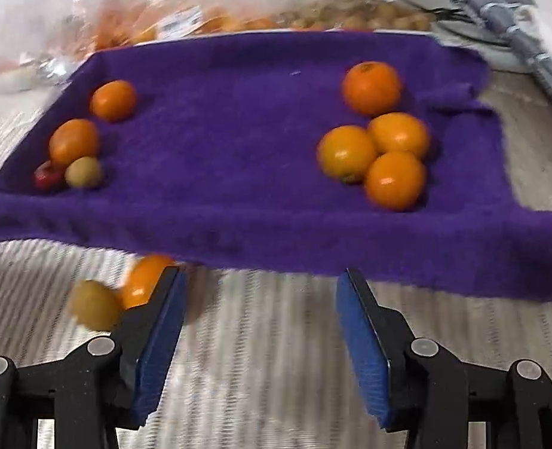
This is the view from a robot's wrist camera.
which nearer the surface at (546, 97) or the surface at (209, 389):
surface at (209, 389)
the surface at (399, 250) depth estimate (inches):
6.6
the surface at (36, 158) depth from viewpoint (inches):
9.5
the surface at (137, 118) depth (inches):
11.4
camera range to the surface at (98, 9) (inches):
13.5
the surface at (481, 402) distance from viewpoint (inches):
2.7
